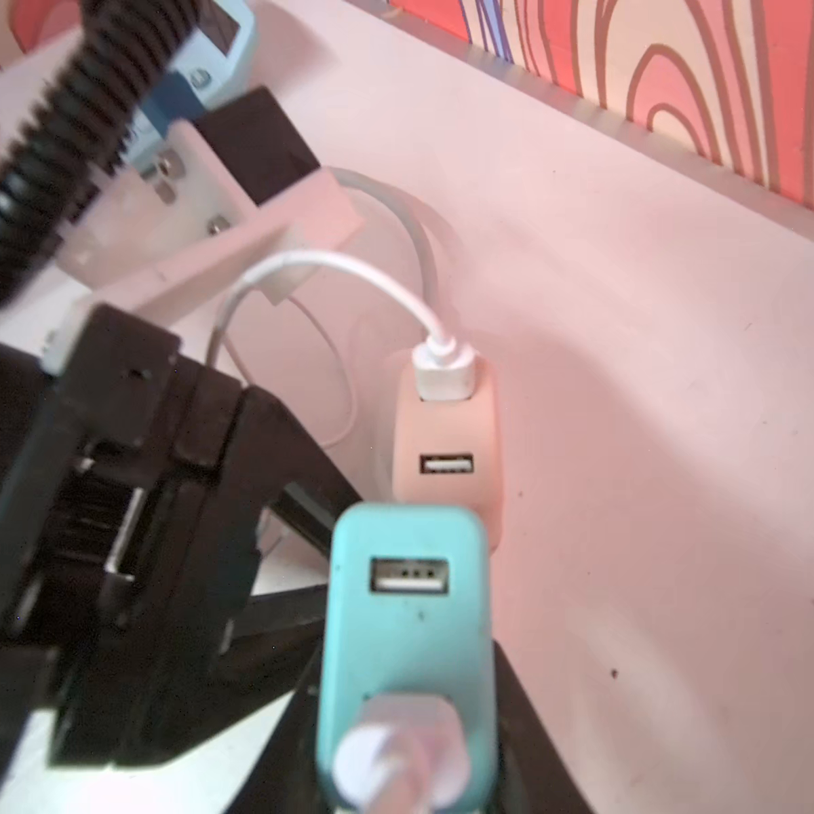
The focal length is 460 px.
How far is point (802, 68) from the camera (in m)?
0.20
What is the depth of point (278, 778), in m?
0.06
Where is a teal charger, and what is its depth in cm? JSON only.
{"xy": [410, 640], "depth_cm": 7.1}
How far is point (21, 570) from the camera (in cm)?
6.7
